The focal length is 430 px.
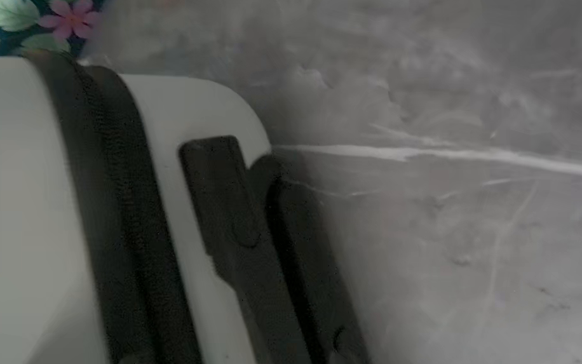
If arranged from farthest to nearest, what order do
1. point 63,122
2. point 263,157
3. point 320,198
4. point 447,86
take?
point 320,198 → point 263,157 → point 447,86 → point 63,122

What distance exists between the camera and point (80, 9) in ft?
1.226

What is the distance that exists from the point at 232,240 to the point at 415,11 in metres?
0.115

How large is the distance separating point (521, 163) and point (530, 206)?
0.047 feet

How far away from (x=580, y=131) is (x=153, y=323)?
0.490 feet

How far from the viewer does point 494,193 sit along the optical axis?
0.173 m

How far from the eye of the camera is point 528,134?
16.2 cm

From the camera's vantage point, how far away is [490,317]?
0.182 meters

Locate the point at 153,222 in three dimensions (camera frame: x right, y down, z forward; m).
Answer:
(-0.047, 0.013, 0.142)

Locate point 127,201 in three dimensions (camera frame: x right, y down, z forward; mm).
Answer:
(-54, 6, 137)

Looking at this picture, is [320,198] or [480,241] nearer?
[480,241]

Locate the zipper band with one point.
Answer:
(123, 226)

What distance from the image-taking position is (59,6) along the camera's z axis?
1.183ft

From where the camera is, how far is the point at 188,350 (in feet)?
0.456

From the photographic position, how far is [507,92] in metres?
0.164

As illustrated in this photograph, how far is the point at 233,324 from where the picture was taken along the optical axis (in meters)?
0.155

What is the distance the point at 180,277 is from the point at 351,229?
0.098 metres

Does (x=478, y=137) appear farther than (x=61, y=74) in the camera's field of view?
Yes
